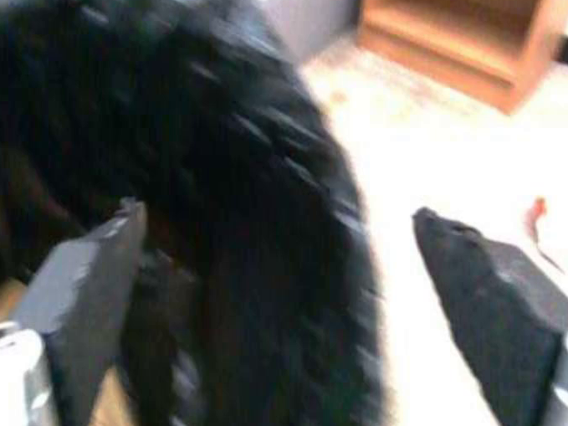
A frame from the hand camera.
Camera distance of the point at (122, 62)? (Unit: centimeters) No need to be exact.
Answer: Estimated at 19 cm.
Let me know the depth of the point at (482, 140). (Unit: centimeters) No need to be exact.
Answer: I'd estimate 87 cm.
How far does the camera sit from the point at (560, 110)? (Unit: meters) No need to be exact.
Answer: 0.96 m, roughly.
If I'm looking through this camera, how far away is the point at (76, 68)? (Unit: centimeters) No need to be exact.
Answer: Its depth is about 19 cm.
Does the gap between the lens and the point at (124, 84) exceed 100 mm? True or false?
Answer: true
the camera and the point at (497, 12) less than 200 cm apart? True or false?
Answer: true
